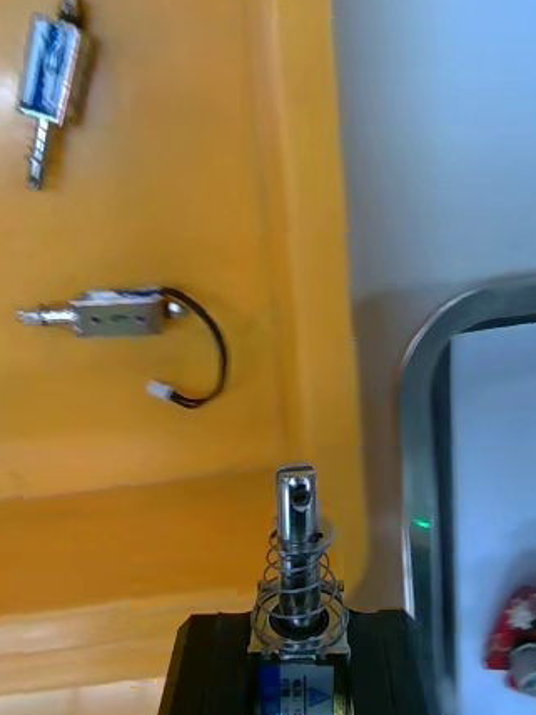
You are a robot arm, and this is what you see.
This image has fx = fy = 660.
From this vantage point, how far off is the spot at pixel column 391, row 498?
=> I'd say 0.274 meters.
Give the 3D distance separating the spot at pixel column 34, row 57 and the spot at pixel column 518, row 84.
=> approx 0.164 meters
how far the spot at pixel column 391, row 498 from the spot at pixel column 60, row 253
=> It comes to 0.162 meters.
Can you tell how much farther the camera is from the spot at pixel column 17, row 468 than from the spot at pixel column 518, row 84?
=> About 0.039 meters.
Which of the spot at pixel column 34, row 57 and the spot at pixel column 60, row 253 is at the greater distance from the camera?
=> The spot at pixel column 60, row 253 is more distant.
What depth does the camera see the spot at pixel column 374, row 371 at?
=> 0.256 meters, roughly.
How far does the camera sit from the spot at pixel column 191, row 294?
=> Approximately 0.242 meters.
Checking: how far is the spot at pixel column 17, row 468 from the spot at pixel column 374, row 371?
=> Close to 0.145 meters.
